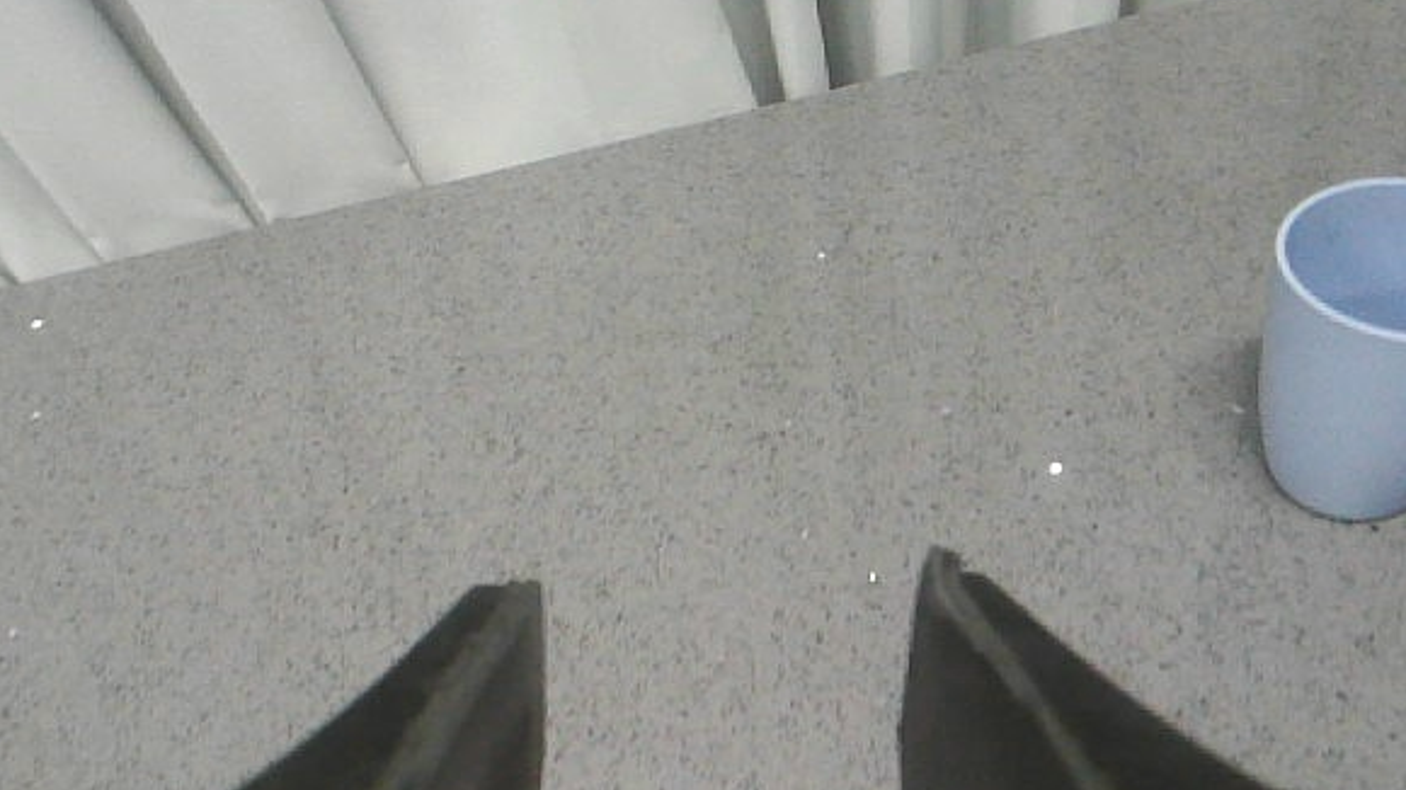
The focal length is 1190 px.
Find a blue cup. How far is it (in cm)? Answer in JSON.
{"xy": [1373, 388], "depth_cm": 36.5}
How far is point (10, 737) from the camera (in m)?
0.46
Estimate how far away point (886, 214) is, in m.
0.59
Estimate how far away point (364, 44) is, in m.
0.62
